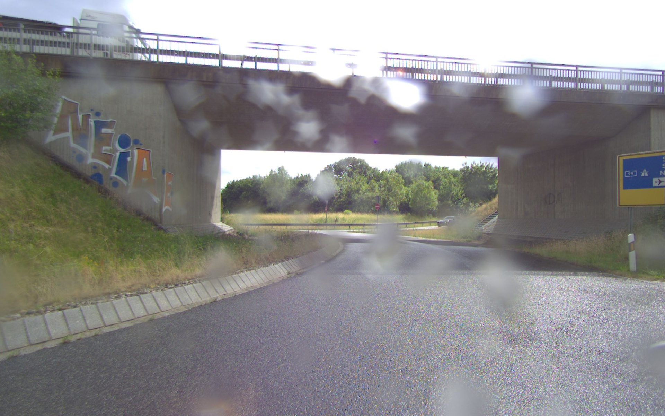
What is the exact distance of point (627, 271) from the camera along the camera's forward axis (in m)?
8.94

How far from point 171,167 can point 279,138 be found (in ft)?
21.7

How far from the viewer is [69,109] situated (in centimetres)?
1196

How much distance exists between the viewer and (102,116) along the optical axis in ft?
39.9

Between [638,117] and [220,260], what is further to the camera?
[638,117]

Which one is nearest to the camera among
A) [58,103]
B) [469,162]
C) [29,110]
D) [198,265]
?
[198,265]

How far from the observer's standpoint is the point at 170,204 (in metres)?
13.6

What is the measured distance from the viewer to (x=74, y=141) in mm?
11935

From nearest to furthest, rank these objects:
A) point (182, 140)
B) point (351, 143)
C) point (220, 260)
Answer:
1. point (220, 260)
2. point (182, 140)
3. point (351, 143)

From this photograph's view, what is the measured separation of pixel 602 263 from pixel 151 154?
15174mm

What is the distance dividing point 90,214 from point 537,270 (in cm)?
1184

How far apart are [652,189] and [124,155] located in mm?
18284

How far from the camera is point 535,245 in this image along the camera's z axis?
52.5ft

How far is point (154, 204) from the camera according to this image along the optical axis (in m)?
12.4

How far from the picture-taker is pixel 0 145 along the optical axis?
30.6ft

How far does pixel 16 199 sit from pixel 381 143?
54.5 ft

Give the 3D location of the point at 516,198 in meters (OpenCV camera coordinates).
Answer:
(12.91, -0.85, 24.28)

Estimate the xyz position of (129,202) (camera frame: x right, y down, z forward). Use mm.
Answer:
(-7357, -265, 12214)

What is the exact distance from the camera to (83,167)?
39.4ft

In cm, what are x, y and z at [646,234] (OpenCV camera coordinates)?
(1213, 91, 1329)

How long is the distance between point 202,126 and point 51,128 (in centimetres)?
624

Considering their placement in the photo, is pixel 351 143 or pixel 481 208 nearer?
pixel 351 143

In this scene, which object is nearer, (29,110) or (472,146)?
(29,110)
